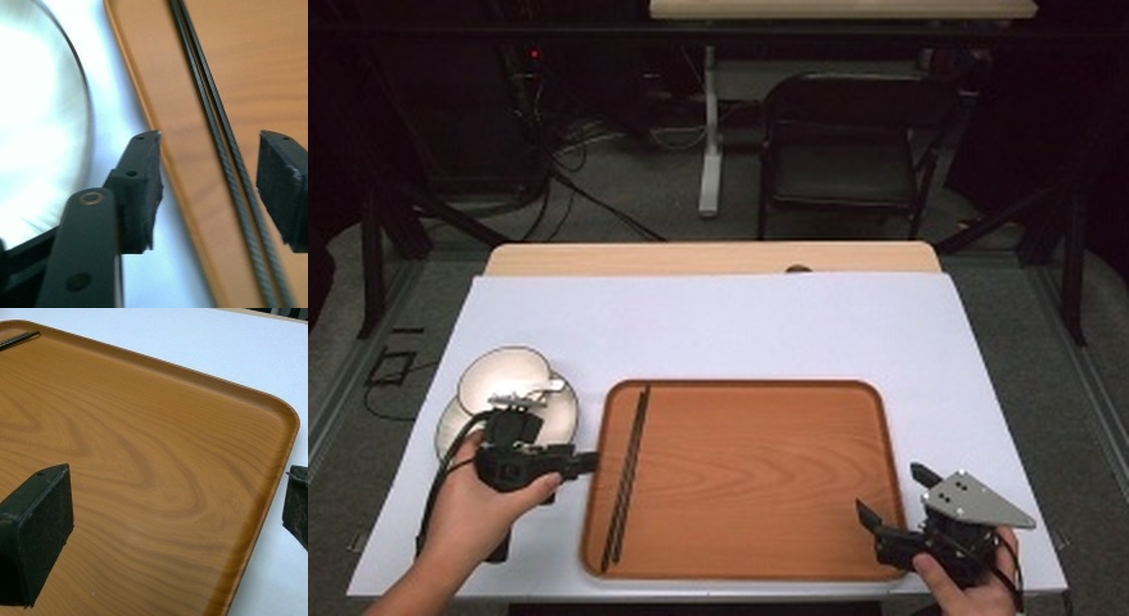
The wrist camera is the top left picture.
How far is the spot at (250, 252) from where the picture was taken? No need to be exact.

16 cm.

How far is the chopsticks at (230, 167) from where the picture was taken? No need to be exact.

17 cm.

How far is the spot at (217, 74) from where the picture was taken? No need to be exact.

18 cm.

